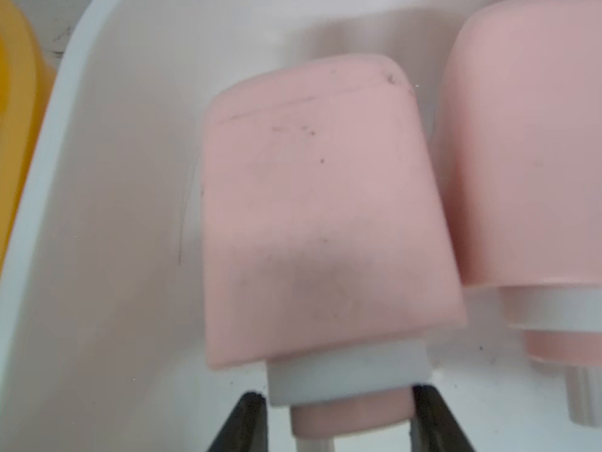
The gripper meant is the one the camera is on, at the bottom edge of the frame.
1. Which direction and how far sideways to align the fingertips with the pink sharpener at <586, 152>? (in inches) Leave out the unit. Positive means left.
-2.1
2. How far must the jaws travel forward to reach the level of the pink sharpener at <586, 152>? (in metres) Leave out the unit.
0.017
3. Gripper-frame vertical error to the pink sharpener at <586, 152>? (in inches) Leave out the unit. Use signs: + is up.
2.2
